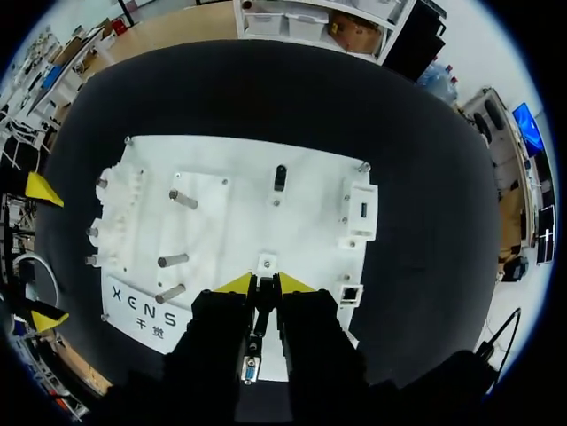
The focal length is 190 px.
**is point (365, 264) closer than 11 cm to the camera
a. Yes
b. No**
b.

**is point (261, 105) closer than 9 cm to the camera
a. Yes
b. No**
b.

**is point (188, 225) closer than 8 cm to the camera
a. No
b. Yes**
a.

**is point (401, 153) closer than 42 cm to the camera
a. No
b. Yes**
b.

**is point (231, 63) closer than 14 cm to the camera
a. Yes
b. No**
b.

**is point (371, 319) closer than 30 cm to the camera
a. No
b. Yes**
b.

